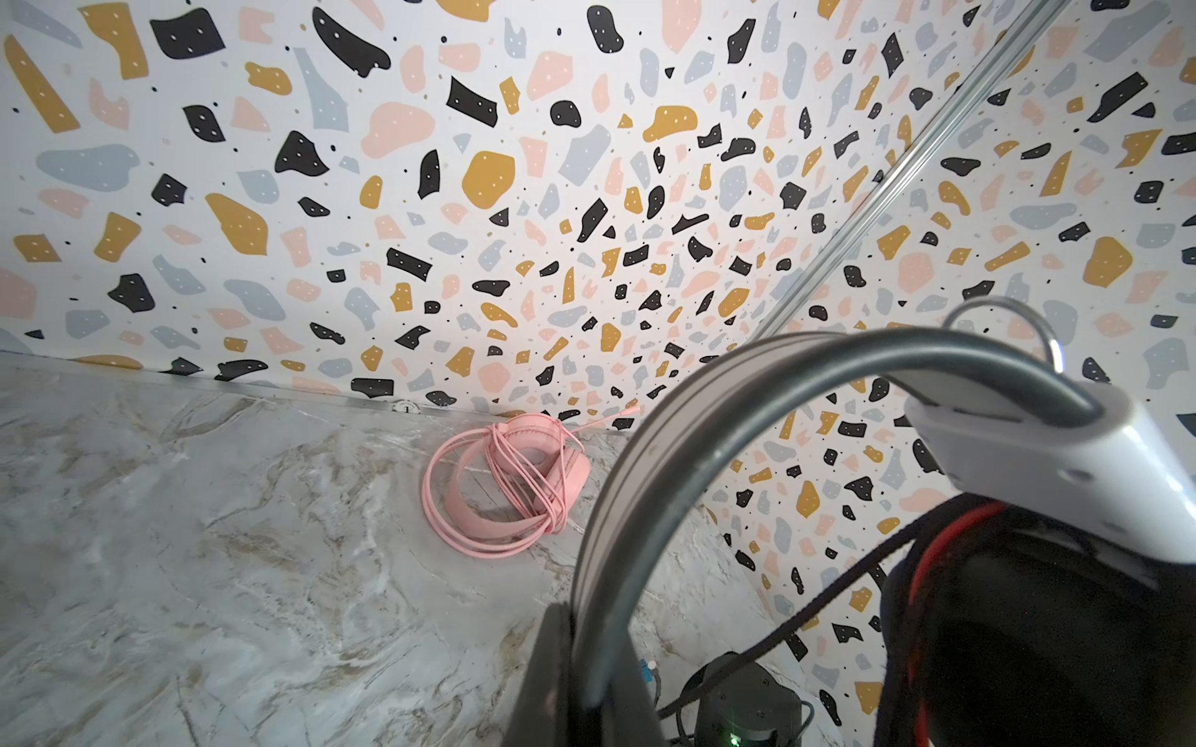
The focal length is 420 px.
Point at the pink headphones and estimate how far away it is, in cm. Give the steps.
Location: (529, 460)
Endpoints: (518, 416), (553, 532)
Apparent size = √((553 - 518)² + (532 - 416)²) = 121 px
Physical size ≈ 15.8 cm
Distance from the camera = focal length × physical size / apparent size = 420 × 15.8 / 121 = 54.8 cm
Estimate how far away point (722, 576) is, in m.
0.745
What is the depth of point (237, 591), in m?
0.371
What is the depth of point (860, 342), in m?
0.071
